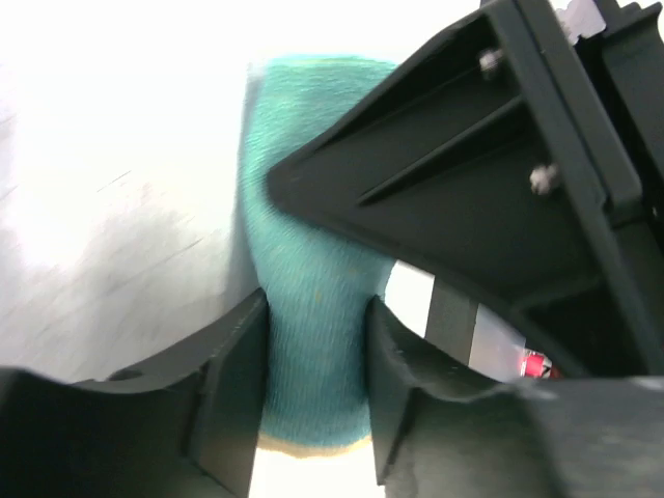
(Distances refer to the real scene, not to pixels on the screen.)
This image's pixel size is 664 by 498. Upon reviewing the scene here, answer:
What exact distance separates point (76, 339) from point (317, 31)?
0.456 feet

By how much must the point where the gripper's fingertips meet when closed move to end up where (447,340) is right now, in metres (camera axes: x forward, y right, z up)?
(0.205, 0.107, -0.058)

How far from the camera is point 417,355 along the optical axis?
87mm

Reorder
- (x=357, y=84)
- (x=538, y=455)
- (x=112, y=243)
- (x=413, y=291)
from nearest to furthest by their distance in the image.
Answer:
1. (x=538, y=455)
2. (x=112, y=243)
3. (x=357, y=84)
4. (x=413, y=291)

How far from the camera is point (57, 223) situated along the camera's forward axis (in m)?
0.10

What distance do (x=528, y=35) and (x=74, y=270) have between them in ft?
0.39

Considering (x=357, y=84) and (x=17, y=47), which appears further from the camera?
(x=357, y=84)

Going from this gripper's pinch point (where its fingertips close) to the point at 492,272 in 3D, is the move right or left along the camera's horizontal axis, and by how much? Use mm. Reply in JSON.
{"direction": "right", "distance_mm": 44}

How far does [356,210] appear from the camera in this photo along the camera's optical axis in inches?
4.58

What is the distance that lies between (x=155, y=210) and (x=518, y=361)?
2.387 feet

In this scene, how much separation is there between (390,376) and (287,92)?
9.7 cm

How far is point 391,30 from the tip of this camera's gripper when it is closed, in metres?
0.15

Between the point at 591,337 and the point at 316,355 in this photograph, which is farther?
the point at 316,355

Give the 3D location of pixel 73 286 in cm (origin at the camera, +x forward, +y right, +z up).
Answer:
(10.1, -6.4, -0.8)

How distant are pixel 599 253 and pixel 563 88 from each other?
0.03 m

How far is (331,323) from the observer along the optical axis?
13.1cm

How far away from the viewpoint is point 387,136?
0.11 m

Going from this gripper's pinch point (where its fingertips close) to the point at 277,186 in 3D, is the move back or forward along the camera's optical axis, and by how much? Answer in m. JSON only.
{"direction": "back", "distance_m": 0.022}

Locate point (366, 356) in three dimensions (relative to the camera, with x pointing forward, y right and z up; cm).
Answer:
(13.9, 1.3, -3.5)

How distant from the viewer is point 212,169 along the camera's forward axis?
0.13m

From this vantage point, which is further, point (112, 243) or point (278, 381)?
point (278, 381)

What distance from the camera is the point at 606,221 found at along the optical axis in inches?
3.06

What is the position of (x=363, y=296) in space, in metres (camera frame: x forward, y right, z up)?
(0.133, 0.011, -0.014)

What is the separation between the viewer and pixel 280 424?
0.14m

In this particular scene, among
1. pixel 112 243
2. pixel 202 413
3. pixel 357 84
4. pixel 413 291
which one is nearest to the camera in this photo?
pixel 202 413

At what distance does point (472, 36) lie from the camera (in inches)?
3.67

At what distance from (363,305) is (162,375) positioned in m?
0.07
